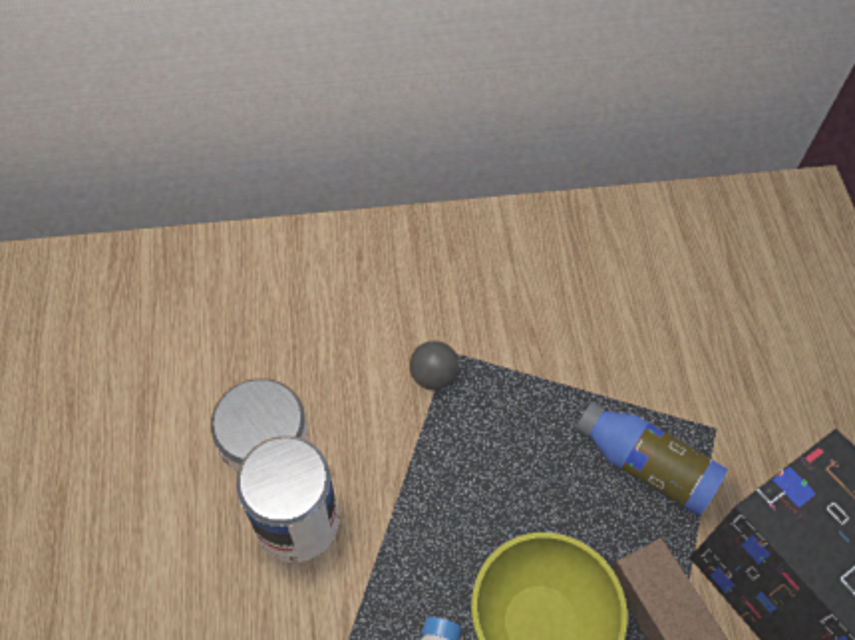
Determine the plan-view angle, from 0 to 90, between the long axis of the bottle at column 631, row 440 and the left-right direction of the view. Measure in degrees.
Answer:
34 deg
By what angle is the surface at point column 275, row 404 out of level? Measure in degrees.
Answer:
0 deg
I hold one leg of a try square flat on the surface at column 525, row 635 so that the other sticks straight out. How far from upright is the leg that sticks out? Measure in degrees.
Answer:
0 deg
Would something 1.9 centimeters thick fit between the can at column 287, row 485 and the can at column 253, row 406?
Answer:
no
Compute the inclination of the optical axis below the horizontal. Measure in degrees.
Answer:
60 deg
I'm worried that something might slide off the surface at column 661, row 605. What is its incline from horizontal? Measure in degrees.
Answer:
1 deg
